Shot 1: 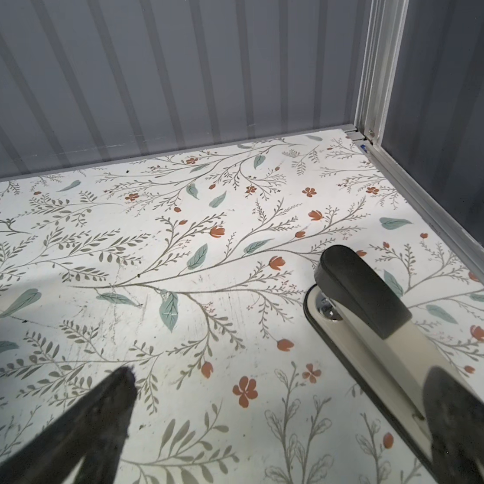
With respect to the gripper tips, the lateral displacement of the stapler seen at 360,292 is 51 mm to the right.
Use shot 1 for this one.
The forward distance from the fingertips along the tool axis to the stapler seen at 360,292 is 79 mm.
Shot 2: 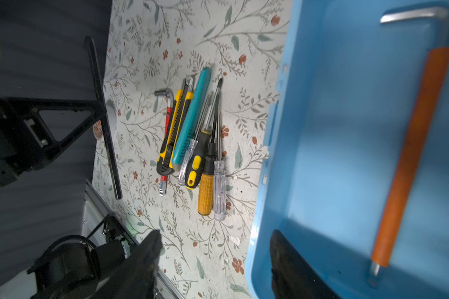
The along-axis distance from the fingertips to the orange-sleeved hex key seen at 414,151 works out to 48 mm.
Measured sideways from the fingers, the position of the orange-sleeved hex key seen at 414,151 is 150 mm to the right.
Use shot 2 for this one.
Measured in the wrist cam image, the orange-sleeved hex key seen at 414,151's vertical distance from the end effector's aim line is 24 mm up.
